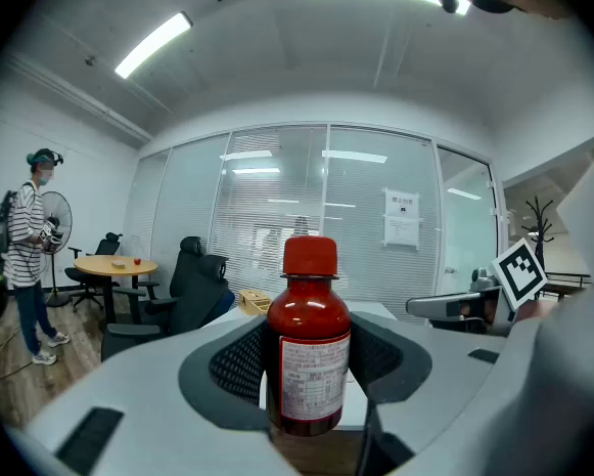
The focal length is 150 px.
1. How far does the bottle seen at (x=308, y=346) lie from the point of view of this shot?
64 millimeters.
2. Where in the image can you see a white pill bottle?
Not in view.
